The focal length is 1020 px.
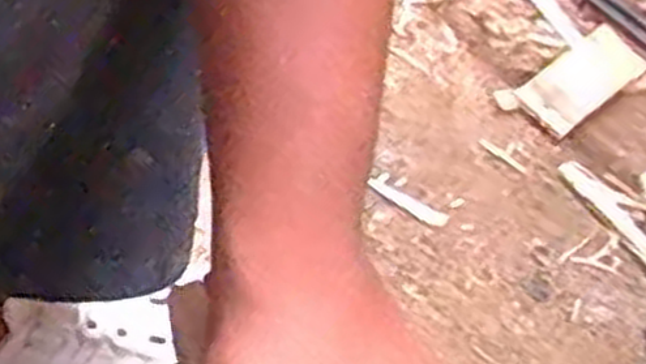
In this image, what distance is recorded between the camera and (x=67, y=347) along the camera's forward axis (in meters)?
0.536

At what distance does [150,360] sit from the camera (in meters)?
0.556

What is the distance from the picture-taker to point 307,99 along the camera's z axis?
278 millimetres

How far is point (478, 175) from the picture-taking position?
772 mm

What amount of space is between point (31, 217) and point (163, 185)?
0.064m

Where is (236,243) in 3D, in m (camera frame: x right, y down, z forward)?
(-0.025, 0.018, 0.290)

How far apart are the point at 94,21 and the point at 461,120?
497 mm

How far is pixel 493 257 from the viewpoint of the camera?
72.5cm

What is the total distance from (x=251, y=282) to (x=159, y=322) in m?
0.296

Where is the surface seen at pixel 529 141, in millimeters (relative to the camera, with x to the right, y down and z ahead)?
(157, -30, 808)

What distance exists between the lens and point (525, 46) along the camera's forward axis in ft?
2.891

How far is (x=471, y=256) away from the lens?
28.52 inches

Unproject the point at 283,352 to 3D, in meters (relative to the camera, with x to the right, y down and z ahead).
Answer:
(-0.011, 0.049, 0.291)

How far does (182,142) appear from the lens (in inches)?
16.65

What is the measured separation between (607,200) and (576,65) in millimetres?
139

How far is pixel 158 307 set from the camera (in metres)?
0.581
